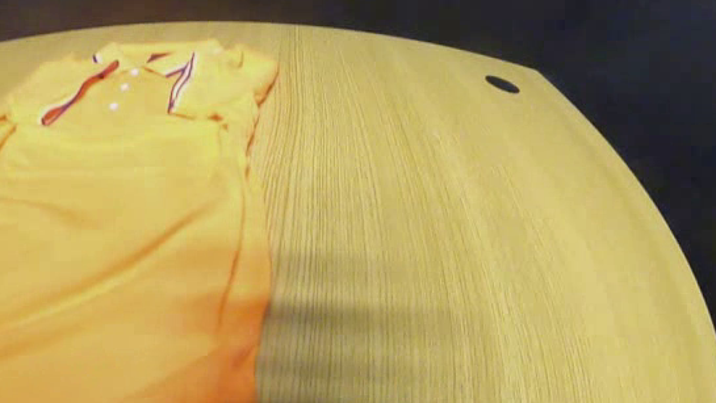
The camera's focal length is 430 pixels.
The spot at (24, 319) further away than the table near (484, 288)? No.
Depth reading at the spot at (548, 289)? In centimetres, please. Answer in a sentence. The camera sees the spot at (548, 289) at a depth of 27.2 cm.
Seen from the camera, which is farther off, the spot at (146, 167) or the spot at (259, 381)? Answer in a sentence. From the camera's viewpoint, the farther of the spot at (146, 167) and the spot at (259, 381) is the spot at (146, 167).
